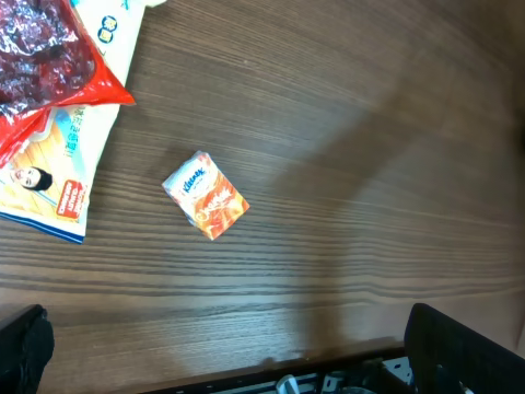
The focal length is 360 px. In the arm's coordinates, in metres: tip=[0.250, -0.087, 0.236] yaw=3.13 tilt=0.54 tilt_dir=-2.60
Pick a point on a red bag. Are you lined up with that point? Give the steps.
Red bag: pixel (11, 49)
Where the gripper would land: (97, 188)
Offset right in the image ≈ -0.054 m
Offset up in the image ≈ 0.100 m
Image right, in the arm's axes = (cos(yaw), sin(yaw)) = (cos(3.13), sin(3.13)) = (-1.000, 0.012)
Image up, in the arm's axes = (-sin(yaw), cos(yaw)) = (-0.012, -1.000)
Move = offset right · image right + offset up · image up = -0.054 · (-1.000, 0.012) + 0.100 · (-0.012, -1.000) = (0.053, -0.101) m
New position = tip + move = (0.250, -0.087) + (0.053, -0.101) = (0.303, -0.188) m
Distance to move = √(0.053² + (-0.101)²) = 0.114 m
Lined up (within 0.02 m)? 0.114 ≥ 0.02, so no
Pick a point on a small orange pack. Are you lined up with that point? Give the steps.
Small orange pack: pixel (198, 186)
Where the gripper would land: (97, 188)
Offset right in the image ≈ 0.084 m
Offset up in the image ≈ 0.001 m
Image right, in the arm's axes = (cos(yaw), sin(yaw)) = (cos(3.13), sin(3.13)) = (-1.000, 0.012)
Image up, in the arm's axes = (-sin(yaw), cos(yaw)) = (-0.012, -1.000)
Move = offset right · image right + offset up · image up = 0.084 · (-1.000, 0.012) + 0.001 · (-0.012, -1.000) = (-0.084, 0.000) m
New position = tip + move = (0.250, -0.087) + (-0.084, 0.000) = (0.166, -0.087) m
Distance to move = √((-0.084)² + 0.000²) = 0.084 m
Lined up (within 0.02 m)? 0.084 ≥ 0.02, so no
